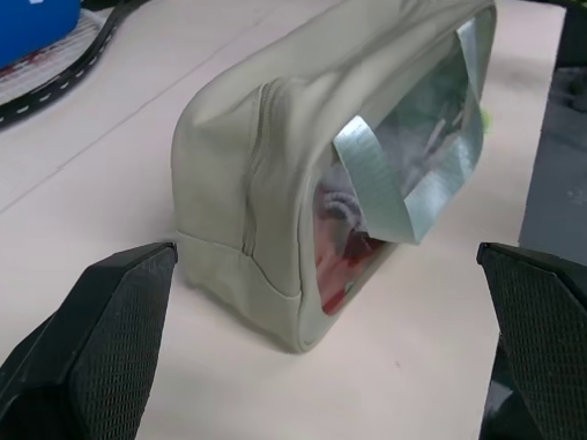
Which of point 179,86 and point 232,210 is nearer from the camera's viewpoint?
point 232,210

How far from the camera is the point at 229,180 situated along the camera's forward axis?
8.61 inches

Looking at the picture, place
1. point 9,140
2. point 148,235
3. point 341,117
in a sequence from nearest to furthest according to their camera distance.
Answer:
point 341,117 → point 148,235 → point 9,140

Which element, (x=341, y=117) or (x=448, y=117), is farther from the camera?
(x=448, y=117)

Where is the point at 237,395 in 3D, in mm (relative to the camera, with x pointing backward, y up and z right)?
(-258, -101, -32)

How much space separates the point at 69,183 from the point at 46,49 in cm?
24.6

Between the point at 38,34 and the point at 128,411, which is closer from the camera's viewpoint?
the point at 128,411

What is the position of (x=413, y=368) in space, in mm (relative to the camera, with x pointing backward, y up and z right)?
(-272, -90, 72)

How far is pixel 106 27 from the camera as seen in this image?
559 millimetres

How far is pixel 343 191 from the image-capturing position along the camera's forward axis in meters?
0.226

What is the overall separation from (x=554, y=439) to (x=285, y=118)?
0.521ft

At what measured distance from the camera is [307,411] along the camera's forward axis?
0.827 feet

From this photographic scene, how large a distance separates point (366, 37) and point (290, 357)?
19.9 cm

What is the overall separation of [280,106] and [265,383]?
0.158m

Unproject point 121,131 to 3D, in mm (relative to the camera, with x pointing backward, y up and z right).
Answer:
(-439, 86, -166)

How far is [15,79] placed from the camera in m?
0.484

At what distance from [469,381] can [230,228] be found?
0.552 ft

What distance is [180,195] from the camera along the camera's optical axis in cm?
23.5

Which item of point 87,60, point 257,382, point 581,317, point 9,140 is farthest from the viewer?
point 87,60

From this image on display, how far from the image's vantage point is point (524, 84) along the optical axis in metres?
0.524

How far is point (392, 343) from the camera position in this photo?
284 mm

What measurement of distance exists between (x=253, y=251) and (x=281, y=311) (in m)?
0.038

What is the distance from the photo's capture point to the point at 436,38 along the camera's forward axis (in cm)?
25.9
